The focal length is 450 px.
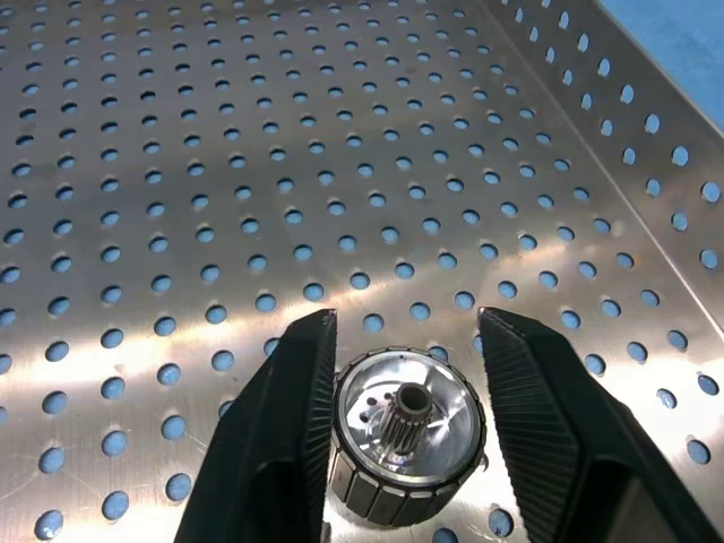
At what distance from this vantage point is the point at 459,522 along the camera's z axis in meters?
0.136

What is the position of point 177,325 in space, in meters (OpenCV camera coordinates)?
(-0.066, 0.021, 0.167)

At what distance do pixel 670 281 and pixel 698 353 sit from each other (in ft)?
0.106

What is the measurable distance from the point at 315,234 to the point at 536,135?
4.99 inches

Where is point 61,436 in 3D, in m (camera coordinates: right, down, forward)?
(-0.096, 0.054, 0.145)

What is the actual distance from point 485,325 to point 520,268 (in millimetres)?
103

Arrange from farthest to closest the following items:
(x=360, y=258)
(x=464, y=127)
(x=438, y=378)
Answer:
(x=464, y=127)
(x=360, y=258)
(x=438, y=378)

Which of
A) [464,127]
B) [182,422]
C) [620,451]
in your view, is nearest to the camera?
[620,451]

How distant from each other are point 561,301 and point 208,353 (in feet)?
0.457

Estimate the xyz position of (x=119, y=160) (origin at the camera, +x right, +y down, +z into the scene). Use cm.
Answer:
(-10.8, -5.1, 20.5)

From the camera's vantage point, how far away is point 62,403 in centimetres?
15.1

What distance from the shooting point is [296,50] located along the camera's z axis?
248 mm

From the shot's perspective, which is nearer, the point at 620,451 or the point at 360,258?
the point at 620,451

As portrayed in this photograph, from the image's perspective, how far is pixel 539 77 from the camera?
9.68 inches

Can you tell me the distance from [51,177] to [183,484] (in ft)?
0.488

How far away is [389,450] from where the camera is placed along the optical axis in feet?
0.346

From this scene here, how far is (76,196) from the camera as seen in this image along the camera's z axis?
0.194 metres

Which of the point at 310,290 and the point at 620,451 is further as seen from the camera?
the point at 310,290

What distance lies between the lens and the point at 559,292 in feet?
0.599

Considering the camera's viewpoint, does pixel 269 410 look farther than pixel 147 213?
No

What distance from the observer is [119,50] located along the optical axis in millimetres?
243

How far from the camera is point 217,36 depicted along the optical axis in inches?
9.87

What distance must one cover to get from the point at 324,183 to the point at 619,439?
0.163 m
